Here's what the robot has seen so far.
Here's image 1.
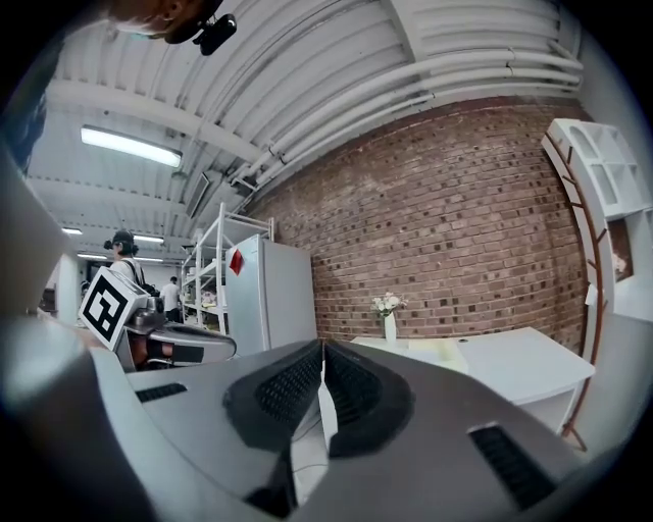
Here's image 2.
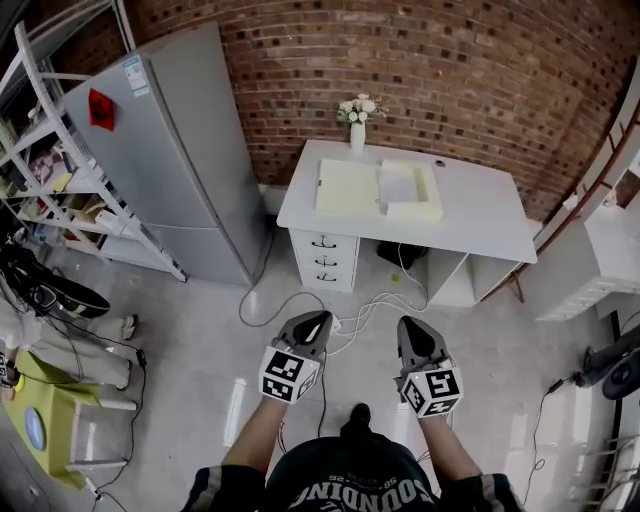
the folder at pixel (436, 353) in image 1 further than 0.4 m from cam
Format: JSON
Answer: {"estimate": true}
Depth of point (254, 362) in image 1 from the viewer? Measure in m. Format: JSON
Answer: {"estimate_m": 0.07}
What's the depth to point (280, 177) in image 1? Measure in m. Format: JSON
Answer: {"estimate_m": 1.85}
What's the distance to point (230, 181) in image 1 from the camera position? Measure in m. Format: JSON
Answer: {"estimate_m": 1.74}
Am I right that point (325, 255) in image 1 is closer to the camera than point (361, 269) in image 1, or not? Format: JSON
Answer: {"estimate": false}
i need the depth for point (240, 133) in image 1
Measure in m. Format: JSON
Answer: {"estimate_m": 1.32}
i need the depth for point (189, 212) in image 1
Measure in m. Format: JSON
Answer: {"estimate_m": 2.12}
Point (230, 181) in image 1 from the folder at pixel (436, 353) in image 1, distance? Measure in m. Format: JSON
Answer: {"estimate_m": 2.66}
